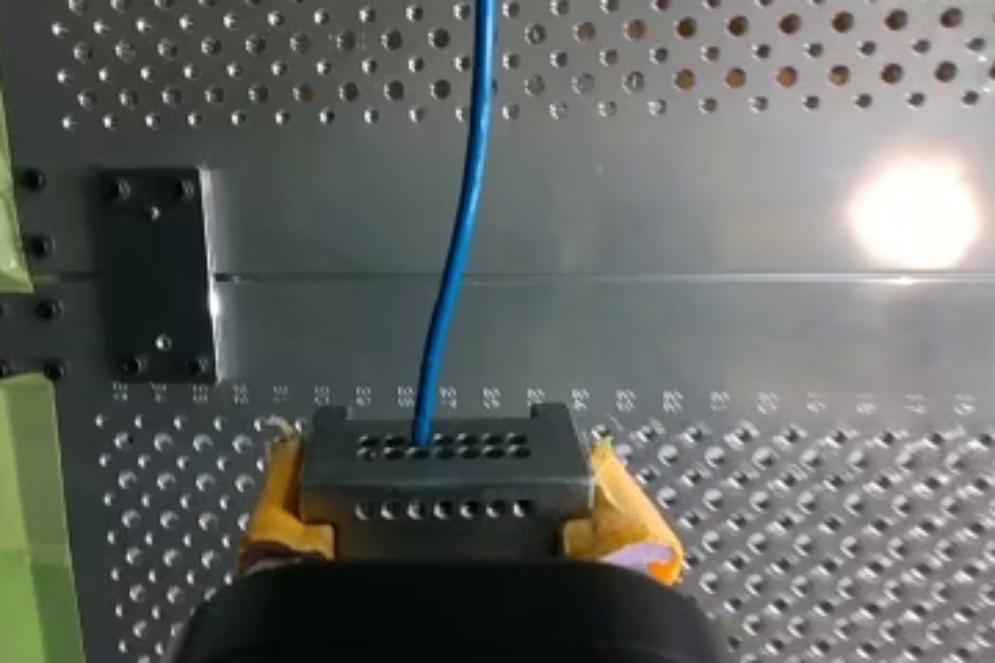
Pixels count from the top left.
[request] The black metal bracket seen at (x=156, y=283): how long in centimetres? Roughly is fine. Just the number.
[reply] 10
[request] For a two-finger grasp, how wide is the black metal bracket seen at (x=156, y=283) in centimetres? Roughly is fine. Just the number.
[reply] 5
